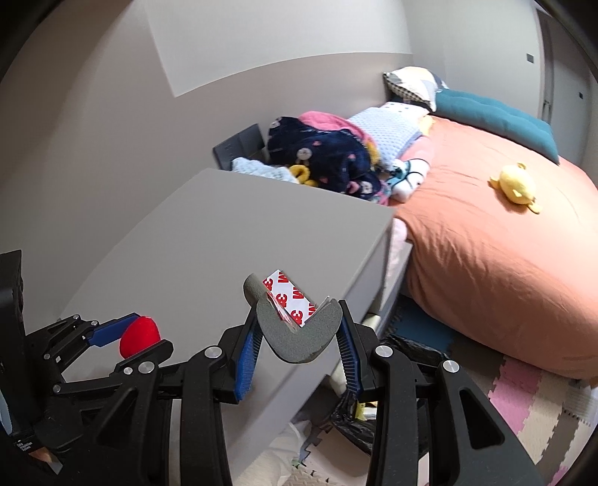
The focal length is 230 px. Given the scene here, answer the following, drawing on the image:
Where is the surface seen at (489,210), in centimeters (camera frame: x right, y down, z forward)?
(69.4, -14.9, 61.4)

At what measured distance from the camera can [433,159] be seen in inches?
33.78

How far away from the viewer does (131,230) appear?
448mm

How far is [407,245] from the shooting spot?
0.655 metres

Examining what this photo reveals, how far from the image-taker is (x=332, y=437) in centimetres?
65.6

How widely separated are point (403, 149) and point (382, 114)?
241mm

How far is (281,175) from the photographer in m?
0.491

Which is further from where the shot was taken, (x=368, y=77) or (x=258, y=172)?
(x=368, y=77)

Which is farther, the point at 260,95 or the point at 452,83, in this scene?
the point at 452,83

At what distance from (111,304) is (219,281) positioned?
0.236 meters

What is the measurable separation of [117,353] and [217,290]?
19.4 centimetres

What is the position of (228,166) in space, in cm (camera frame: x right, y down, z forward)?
(-20.5, -24.7, 61.3)

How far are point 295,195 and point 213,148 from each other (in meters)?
0.351

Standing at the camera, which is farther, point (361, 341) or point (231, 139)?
point (231, 139)

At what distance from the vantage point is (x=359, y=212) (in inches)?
12.44

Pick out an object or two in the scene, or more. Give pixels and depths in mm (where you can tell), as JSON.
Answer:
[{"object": "yellow plush toy", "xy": [518, 183]}, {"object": "orange cover", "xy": [486, 243], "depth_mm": 545}, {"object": "bent grey foam strip", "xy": [299, 337], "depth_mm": 94}, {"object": "black trash bag", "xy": [418, 351], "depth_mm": 626}]

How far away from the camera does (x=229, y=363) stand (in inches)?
2.93

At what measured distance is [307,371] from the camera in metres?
0.238
